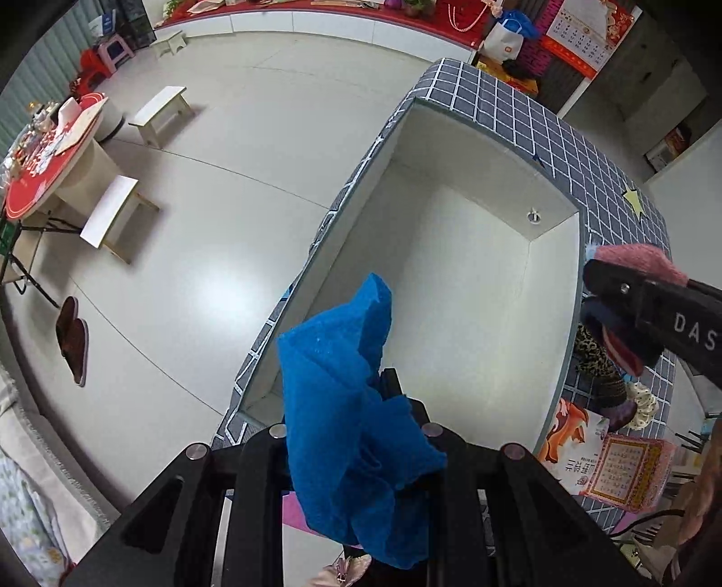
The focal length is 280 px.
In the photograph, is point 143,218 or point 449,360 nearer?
point 449,360

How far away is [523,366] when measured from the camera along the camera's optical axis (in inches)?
8.65

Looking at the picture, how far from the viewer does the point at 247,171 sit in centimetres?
89.7

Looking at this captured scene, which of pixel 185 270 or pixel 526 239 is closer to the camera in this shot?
pixel 526 239

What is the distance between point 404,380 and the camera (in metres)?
0.24

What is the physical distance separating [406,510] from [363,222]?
251mm

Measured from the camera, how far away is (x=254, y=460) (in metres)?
0.06

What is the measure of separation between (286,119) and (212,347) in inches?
37.95

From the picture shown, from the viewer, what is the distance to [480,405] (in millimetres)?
245

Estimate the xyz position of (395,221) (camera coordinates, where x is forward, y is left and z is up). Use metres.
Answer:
(0.272, -0.042, 0.089)

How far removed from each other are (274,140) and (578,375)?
3.897 ft

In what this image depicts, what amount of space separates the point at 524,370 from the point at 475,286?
10.0cm

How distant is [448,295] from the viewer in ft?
0.86

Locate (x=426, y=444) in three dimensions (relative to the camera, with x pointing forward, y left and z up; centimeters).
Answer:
(6.7, -1.9, -3.7)

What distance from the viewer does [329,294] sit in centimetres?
25.1

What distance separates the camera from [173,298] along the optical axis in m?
0.79

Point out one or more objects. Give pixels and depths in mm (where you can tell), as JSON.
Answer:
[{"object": "open white box", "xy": [469, 289], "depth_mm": 267}, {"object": "printed booklet", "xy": [600, 461]}, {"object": "pink knit", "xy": [636, 260]}, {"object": "crumpled blue cloth", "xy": [352, 407], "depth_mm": 70}]
